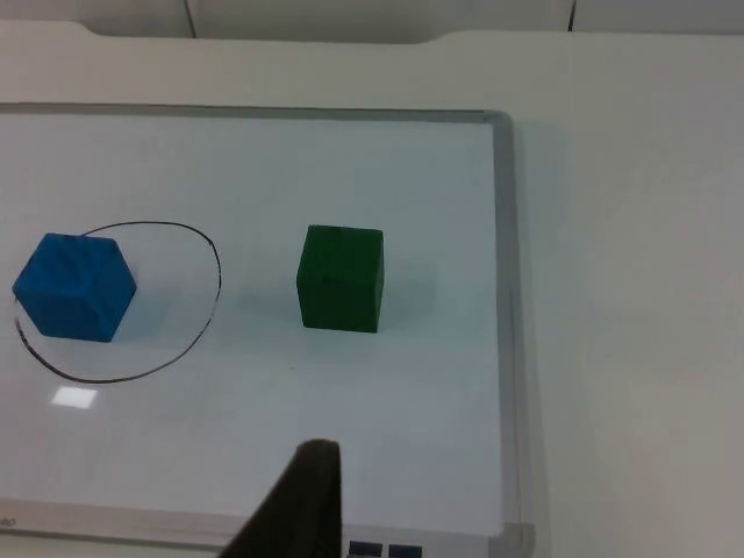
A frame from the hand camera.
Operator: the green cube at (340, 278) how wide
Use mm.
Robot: Just about 54 millimetres.
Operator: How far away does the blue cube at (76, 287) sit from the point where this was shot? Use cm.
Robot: The camera is 43.9 centimetres from the blue cube at (76, 287).
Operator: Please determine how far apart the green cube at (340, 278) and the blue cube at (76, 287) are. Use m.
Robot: It's about 0.163 metres.
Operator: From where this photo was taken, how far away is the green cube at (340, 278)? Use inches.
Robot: About 17.0 inches.
